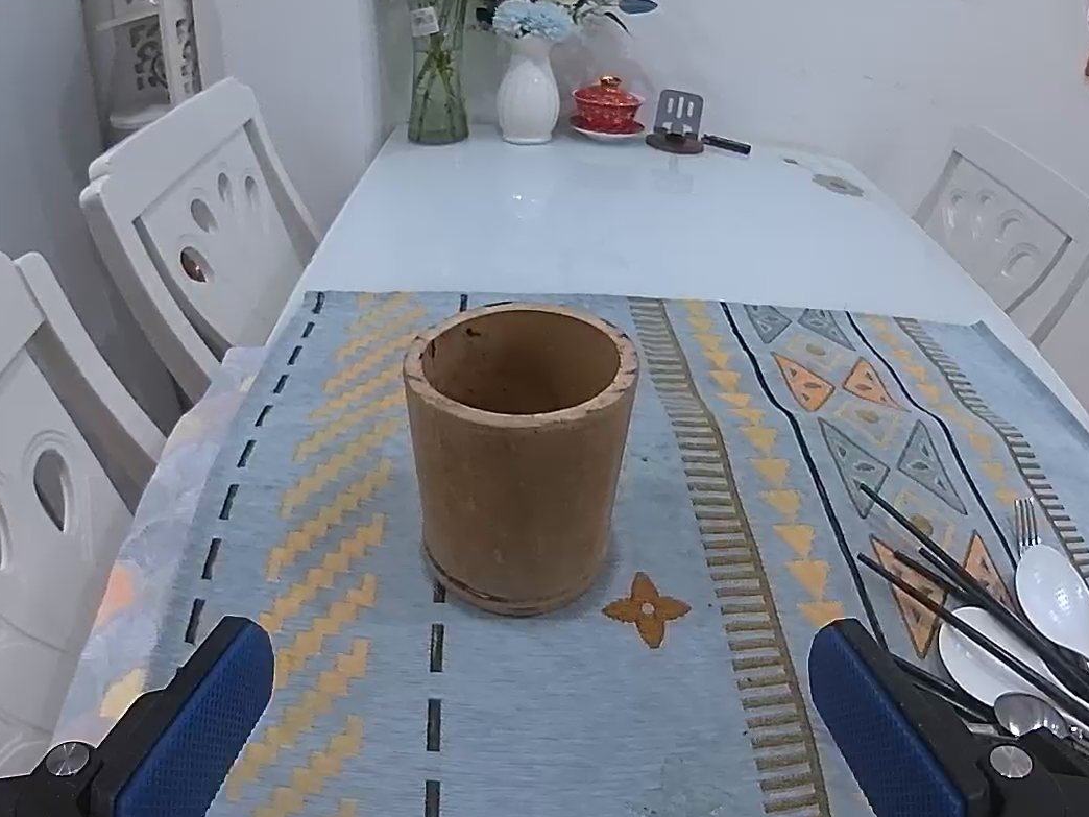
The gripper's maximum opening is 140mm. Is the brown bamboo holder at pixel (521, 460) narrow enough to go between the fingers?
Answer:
yes
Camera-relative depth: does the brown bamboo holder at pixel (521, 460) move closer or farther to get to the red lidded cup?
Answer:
farther
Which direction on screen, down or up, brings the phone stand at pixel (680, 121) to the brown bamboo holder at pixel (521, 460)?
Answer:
down
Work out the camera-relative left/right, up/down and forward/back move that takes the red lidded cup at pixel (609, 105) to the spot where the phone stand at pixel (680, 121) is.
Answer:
112mm to the right, 9mm down, 21mm forward
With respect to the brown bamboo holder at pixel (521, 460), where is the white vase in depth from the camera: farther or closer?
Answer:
farther
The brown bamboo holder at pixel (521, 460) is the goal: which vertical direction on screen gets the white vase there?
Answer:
down
